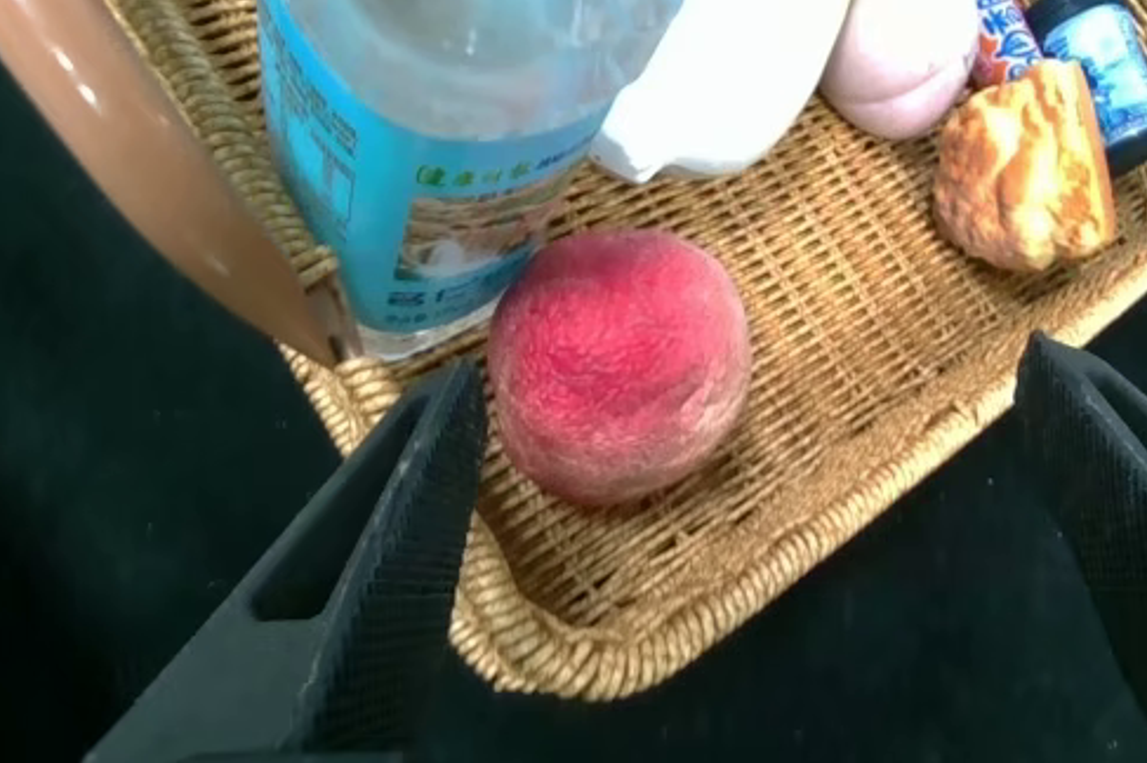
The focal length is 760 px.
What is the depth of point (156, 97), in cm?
9.8
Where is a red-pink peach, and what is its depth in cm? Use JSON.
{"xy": [622, 361], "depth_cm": 17.9}
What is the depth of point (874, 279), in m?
0.29
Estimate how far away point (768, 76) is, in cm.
22.5
